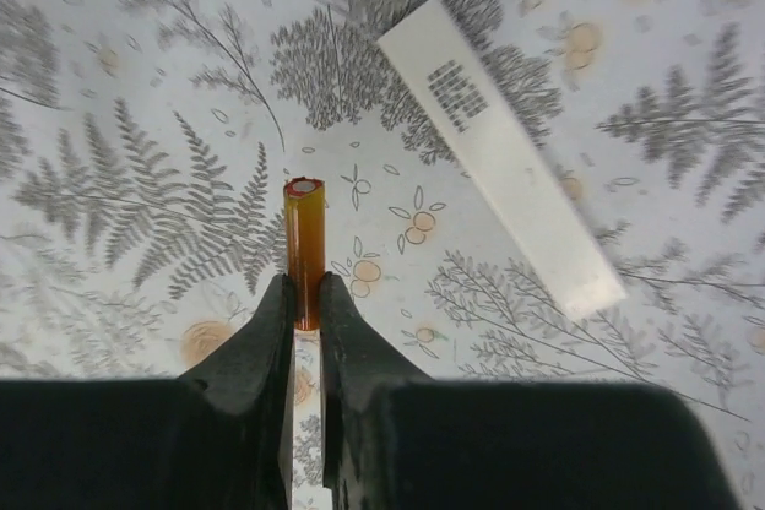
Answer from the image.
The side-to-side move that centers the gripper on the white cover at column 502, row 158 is 79 millimeters right.
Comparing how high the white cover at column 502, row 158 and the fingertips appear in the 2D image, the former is higher.
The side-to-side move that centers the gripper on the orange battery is 1 millimeter left.
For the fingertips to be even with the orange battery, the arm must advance 8 millimeters.
